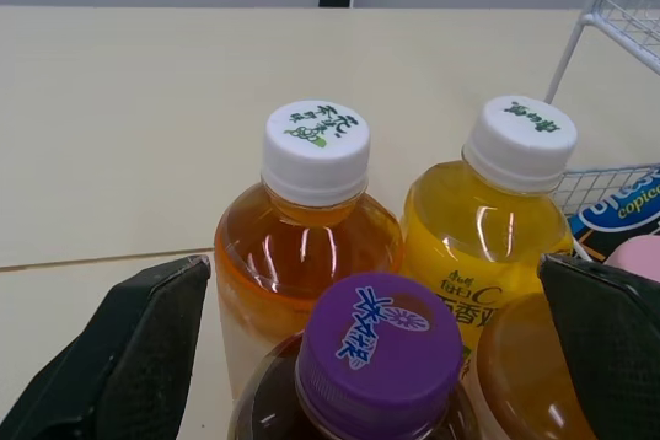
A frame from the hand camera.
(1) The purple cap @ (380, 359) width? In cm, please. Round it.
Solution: approx. 3 cm
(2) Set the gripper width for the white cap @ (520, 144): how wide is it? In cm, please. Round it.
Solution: approx. 3 cm
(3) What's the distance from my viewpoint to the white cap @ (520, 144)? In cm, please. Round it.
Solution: approx. 14 cm
